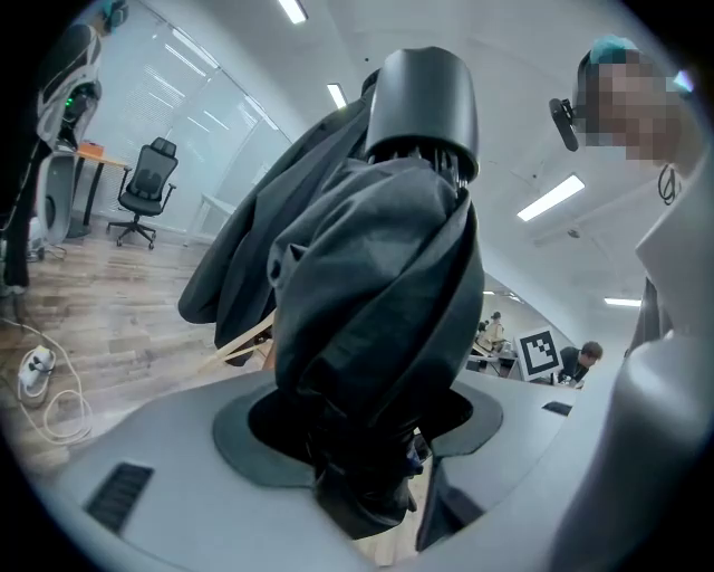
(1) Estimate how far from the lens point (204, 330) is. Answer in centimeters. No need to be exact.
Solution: The depth is 99 centimeters.
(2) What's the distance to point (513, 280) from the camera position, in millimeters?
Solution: Point (513, 280) sits about 2803 millimeters away.
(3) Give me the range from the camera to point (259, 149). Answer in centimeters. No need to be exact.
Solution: 235 centimeters or so.
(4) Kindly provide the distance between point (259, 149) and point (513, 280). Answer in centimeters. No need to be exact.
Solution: 566 centimeters or so.
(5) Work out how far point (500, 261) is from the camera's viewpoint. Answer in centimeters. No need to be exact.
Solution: It's roughly 286 centimeters from the lens.
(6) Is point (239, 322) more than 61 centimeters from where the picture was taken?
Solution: no
